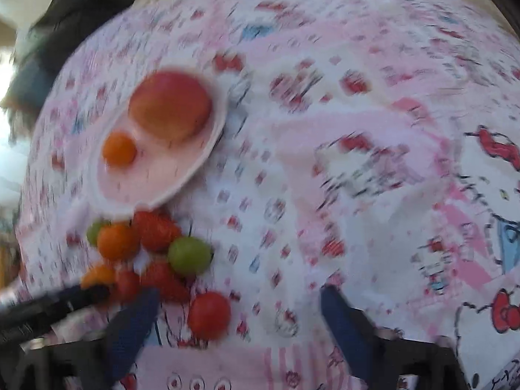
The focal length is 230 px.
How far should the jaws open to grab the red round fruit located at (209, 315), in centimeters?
3
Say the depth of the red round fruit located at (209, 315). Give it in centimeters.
14
